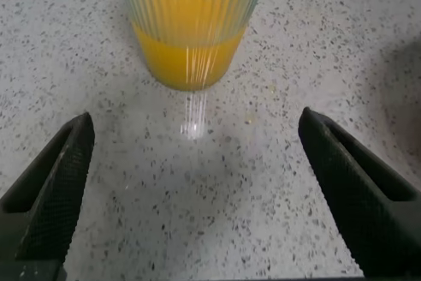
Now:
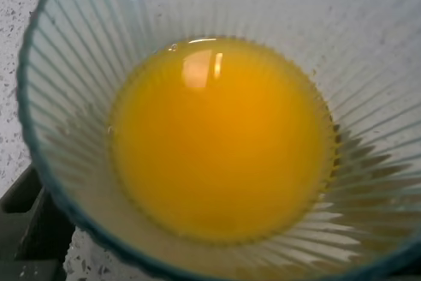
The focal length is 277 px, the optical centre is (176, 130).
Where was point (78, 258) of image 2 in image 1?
[105, 100]
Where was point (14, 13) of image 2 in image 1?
out of view
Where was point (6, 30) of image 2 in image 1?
out of view
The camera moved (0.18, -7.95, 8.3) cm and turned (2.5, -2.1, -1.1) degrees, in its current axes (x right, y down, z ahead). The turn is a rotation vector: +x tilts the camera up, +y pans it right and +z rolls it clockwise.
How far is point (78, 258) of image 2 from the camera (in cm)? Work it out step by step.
In image 1: (105, 100)
Lens distortion: small
With the camera's turn undone = (105, 100) rotated by (-2.5, 2.1, 1.1) degrees = (116, 111)
Disparity in y = 111 − 258 = -147 px
Pixels from centre = 111 − 130 = -19 px
Depth = (focal length × move down − pixels from centre × move ahead) ÷ disparity = (277 × (-7.95) − (-19) × 8.3) ÷ (-147) = (-2202.15 − (-157.7)) ÷ (-147) = -2044.45 ÷ (-147) = 13.9 cm
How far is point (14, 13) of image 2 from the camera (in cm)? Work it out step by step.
In image 1: out of view, so can't triangulate
Depth by eye ≈ 19.8 cm
